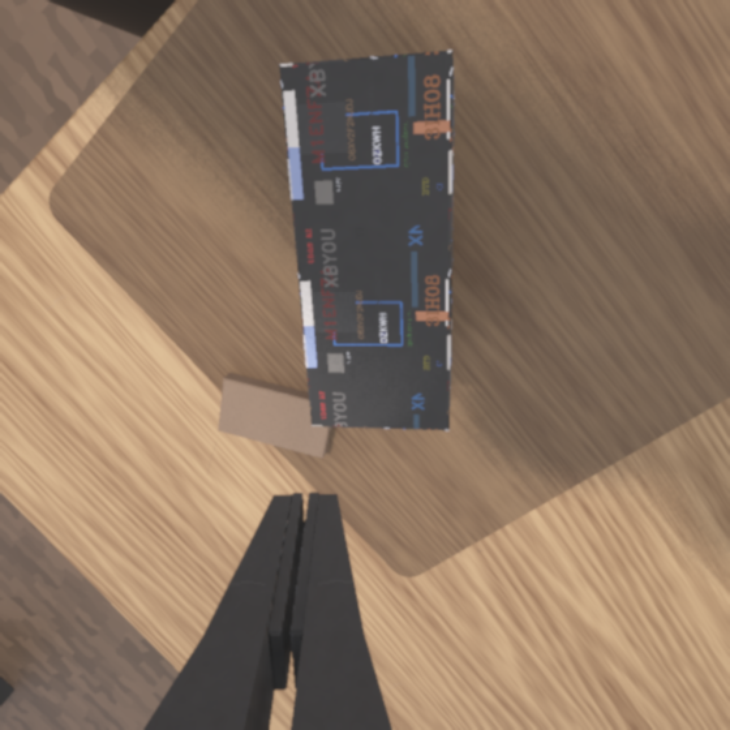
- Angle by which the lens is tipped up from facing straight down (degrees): 23
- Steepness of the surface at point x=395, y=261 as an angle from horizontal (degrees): 0
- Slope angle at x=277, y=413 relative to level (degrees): 0
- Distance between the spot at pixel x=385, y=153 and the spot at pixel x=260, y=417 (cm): 18.9
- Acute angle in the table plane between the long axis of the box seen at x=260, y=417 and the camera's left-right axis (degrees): 11
